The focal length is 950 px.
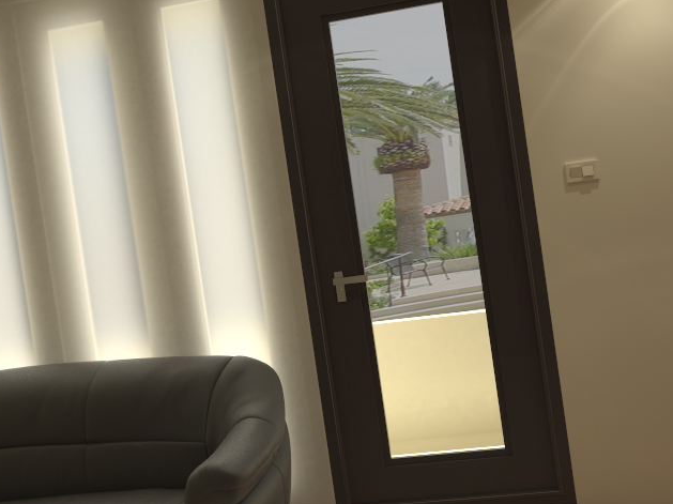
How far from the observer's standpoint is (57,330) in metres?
4.30

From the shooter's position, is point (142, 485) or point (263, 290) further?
point (263, 290)

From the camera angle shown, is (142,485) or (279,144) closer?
(142,485)

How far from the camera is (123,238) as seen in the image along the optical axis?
13.8 feet

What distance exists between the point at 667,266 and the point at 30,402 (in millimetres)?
2646

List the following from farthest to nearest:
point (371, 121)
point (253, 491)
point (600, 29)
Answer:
1. point (371, 121)
2. point (600, 29)
3. point (253, 491)

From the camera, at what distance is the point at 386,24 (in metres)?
4.00

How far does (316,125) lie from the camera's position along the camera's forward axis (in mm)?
4053

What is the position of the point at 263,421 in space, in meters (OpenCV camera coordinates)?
(-0.28, 0.64, 3.62)

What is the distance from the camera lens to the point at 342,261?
4082 millimetres

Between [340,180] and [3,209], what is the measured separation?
156cm

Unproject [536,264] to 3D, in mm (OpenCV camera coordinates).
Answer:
(823, 52, 3914)

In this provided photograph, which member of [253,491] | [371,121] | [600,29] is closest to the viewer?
[253,491]

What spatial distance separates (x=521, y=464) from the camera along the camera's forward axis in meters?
4.01

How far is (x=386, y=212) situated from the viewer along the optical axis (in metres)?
4.06

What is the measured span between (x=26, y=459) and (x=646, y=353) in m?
2.56

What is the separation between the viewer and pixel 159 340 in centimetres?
421

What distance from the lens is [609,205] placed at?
384cm

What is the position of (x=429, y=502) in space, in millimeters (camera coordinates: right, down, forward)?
(395, 1062, 4072)

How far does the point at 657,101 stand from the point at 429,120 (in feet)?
3.00

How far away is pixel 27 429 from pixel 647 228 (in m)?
2.65

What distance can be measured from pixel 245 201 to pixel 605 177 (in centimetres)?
150

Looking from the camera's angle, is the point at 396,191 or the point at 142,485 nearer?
the point at 142,485
